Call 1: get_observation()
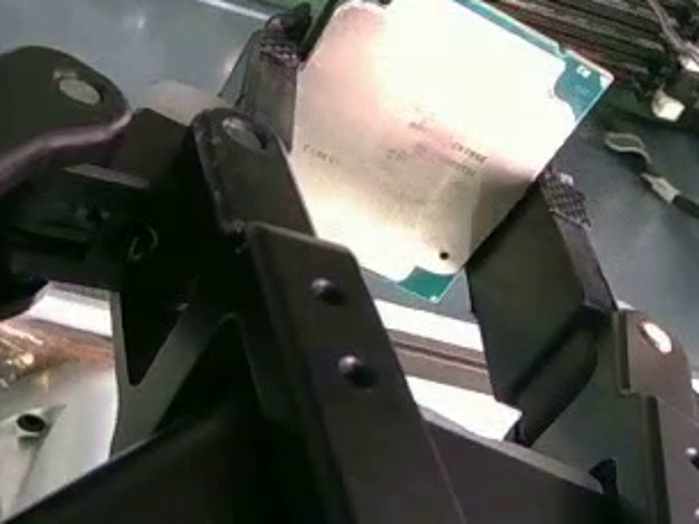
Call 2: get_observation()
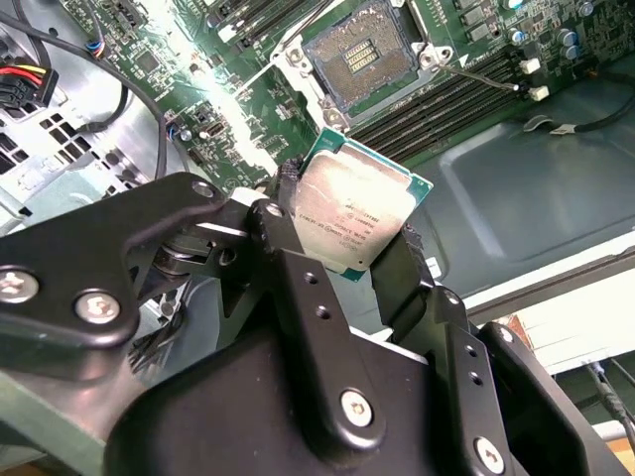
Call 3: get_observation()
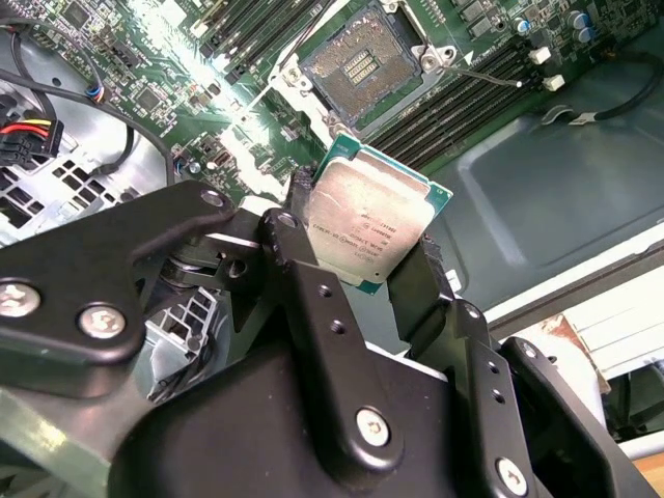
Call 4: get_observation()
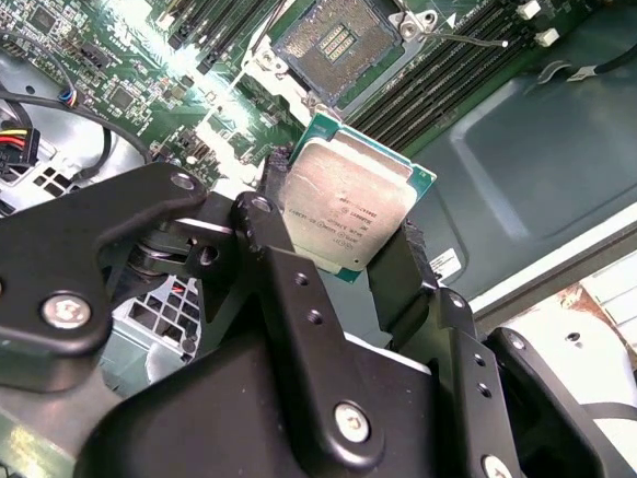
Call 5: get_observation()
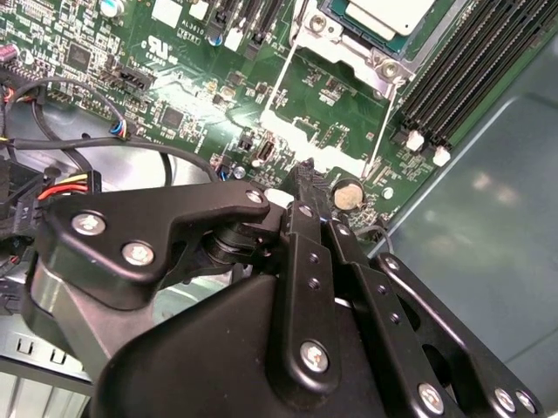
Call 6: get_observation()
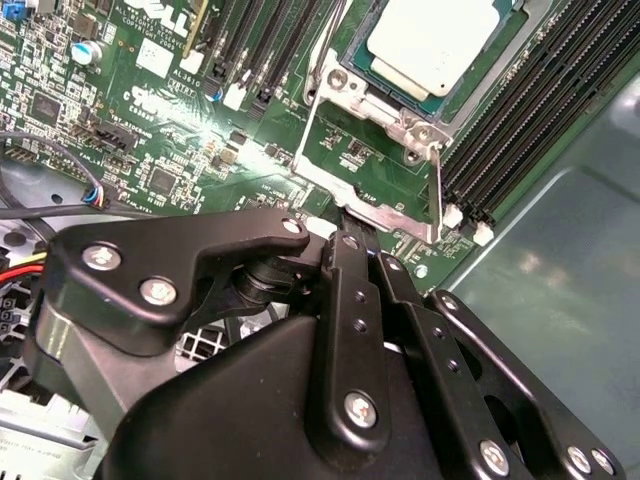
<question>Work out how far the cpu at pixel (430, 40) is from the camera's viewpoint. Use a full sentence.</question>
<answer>From the viewpoint of this photo, the cpu at pixel (430, 40) is 15.9 centimetres away.</answer>
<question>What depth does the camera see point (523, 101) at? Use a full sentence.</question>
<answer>The estimated depth of point (523, 101) from the camera is 17.8 centimetres.</answer>
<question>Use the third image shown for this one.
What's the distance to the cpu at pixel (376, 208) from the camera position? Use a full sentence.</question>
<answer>The cpu at pixel (376, 208) appears at a camera distance of 14.5 centimetres.</answer>
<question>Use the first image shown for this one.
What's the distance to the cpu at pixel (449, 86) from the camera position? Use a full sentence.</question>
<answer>The distance between the lens and the cpu at pixel (449, 86) is 14.5 centimetres.</answer>
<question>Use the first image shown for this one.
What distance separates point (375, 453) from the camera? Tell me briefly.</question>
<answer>Looking through the camera, point (375, 453) is about 7.5 centimetres away.</answer>
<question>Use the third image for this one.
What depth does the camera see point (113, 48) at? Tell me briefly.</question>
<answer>The depth at point (113, 48) is 25.0 centimetres.</answer>
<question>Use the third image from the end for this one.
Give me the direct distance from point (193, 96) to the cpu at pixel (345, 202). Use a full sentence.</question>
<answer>The direct distance between point (193, 96) and the cpu at pixel (345, 202) works out to 17.4 centimetres.</answer>
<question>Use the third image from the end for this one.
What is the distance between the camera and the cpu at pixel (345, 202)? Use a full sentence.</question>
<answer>Relative to the camera, the cpu at pixel (345, 202) sits at a depth of 14.6 centimetres.</answer>
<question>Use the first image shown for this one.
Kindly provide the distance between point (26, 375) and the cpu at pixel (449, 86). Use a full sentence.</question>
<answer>The estimated distance from the cpu at pixel (449, 86) to point (26, 375) is 36.0 centimetres.</answer>
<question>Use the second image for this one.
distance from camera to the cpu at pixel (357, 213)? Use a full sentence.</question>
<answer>The cpu at pixel (357, 213) appears at a camera distance of 14.7 centimetres.</answer>
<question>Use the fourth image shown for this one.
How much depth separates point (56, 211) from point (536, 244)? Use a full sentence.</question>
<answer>Seen from the camera, point (536, 244) lies further off than point (56, 211) by about 10.4 centimetres.</answer>
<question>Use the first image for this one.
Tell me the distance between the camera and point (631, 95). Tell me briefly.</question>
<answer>Point (631, 95) lies at roughly 32.6 centimetres from the camera.</answer>
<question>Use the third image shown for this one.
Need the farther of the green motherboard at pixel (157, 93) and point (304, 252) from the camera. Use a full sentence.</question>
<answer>Looking at the green motherboard at pixel (157, 93) and point (304, 252), the one further back is the green motherboard at pixel (157, 93).</answer>
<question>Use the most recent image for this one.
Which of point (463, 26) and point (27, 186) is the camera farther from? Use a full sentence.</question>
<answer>Given point (463, 26) and point (27, 186), the farther one from the lens is point (27, 186).</answer>
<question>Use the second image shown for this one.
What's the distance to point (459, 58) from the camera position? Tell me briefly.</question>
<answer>The camera sees point (459, 58) at a depth of 25.3 centimetres.</answer>
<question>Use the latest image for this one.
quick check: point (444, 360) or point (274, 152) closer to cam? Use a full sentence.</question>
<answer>Comparing point (444, 360) with point (274, 152), the nearer to the camera is point (444, 360).</answer>
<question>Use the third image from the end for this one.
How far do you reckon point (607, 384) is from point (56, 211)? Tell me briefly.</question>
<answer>Straight-line distance, point (607, 384) to point (56, 211): 42.2 centimetres.</answer>
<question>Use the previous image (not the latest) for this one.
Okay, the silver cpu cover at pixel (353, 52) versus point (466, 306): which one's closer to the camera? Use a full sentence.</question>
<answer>Of point (466, 306) and the silver cpu cover at pixel (353, 52), the one nearer the lens is the silver cpu cover at pixel (353, 52).</answer>
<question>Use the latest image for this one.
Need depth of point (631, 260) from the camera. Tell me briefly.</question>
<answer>Point (631, 260) has a depth from the camera of 14.2 centimetres.</answer>
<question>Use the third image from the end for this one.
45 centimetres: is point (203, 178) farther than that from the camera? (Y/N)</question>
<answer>N</answer>
